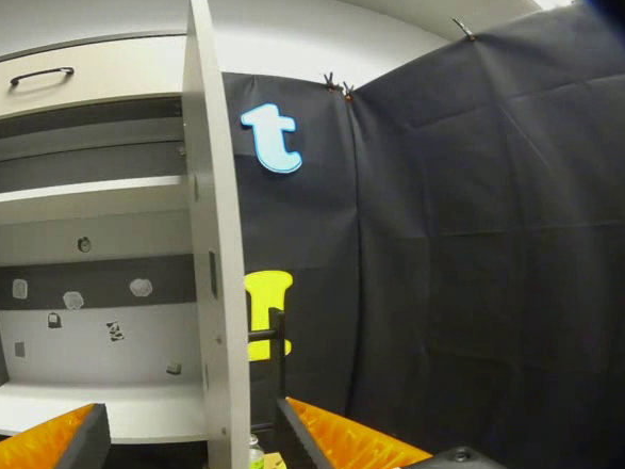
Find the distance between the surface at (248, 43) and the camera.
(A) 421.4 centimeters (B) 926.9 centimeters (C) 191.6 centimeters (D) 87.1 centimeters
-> (D)
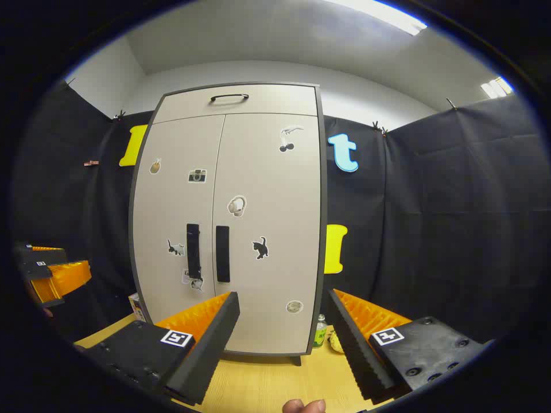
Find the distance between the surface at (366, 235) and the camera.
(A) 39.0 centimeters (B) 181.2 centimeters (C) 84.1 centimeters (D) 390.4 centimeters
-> (C)
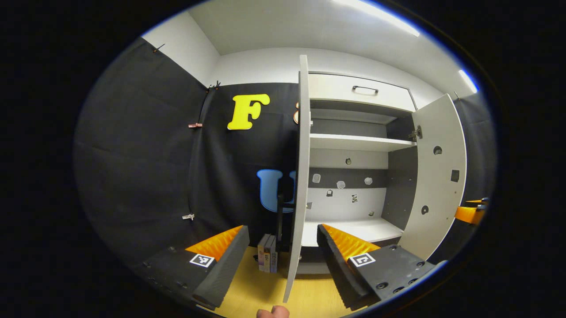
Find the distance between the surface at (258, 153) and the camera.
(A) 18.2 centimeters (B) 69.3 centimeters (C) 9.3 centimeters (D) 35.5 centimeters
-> (B)
